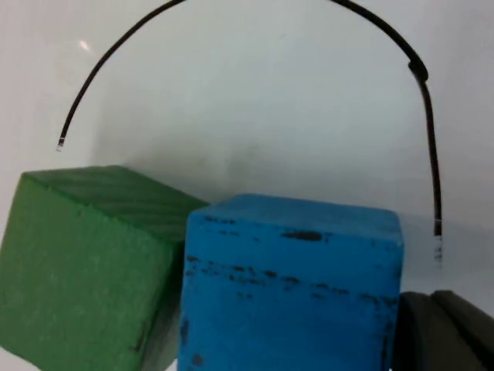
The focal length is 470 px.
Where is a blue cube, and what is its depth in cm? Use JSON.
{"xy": [292, 280], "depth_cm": 10.4}
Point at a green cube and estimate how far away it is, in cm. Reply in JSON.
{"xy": [91, 253], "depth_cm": 12.2}
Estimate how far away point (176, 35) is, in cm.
16.4
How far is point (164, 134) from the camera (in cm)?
16.8
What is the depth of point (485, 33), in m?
0.14
